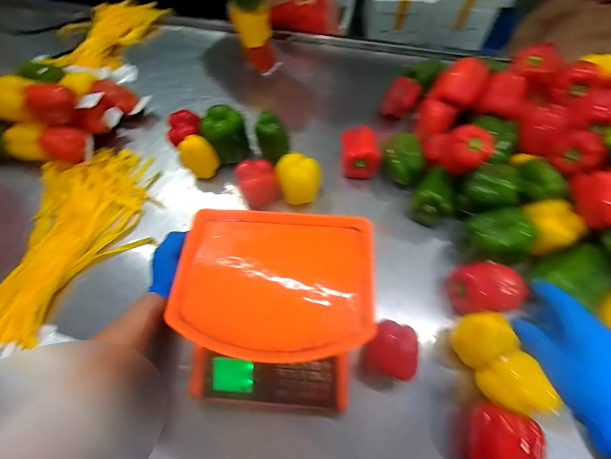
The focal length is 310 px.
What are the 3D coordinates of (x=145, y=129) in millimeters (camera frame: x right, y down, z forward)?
(-399, -249, 764)

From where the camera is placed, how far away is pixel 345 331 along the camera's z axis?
1.394 ft

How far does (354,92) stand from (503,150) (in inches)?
15.07

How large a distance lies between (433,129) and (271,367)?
1.872ft

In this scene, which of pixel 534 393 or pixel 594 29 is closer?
pixel 534 393

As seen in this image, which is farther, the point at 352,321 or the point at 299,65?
the point at 299,65

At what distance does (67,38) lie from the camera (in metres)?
0.980

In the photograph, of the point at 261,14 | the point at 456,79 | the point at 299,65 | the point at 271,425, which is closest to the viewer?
the point at 271,425

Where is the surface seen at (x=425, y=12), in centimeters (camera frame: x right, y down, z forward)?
(67.1, -121.4, 172.3)

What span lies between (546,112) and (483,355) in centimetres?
47.4

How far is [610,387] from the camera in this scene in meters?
0.268

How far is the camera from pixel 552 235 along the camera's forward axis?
1.738ft

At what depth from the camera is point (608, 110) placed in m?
0.552

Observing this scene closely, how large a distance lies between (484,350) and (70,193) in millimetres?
824

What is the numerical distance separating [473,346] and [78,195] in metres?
0.789

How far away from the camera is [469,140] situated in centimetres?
53.7

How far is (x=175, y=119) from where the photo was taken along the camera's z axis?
67.2 cm

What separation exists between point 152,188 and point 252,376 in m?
0.461

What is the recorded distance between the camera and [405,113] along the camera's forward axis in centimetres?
74.9

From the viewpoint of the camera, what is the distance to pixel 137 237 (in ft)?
2.019

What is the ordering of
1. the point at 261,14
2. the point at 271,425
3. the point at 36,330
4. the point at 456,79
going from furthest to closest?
the point at 261,14
the point at 456,79
the point at 36,330
the point at 271,425

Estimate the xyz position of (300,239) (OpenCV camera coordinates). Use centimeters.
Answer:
(-0.9, 1.7, 51.2)

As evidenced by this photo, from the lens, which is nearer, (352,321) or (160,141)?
(352,321)
